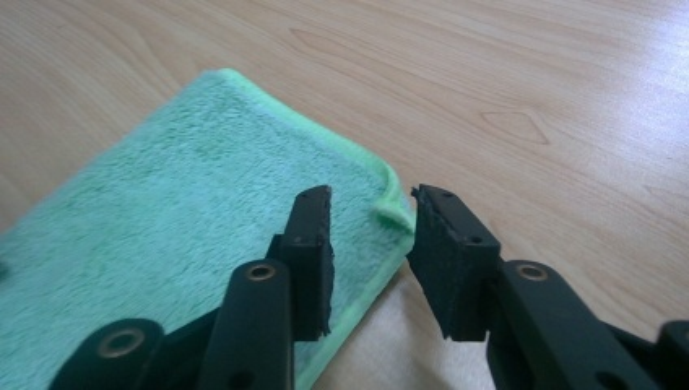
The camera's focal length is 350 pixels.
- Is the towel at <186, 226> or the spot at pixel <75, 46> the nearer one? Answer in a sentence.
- That's the towel at <186, 226>.
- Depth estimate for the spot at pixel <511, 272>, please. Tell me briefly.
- 6.9 cm.
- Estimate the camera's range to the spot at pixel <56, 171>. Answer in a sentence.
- Its depth is about 16.3 cm.
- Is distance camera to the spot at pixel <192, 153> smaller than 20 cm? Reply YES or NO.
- YES
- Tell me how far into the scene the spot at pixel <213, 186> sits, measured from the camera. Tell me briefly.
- Close to 13.7 cm.
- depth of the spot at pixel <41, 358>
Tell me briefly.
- Depth: 9.8 cm.
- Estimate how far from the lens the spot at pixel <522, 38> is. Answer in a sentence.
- It's about 19.3 cm away.
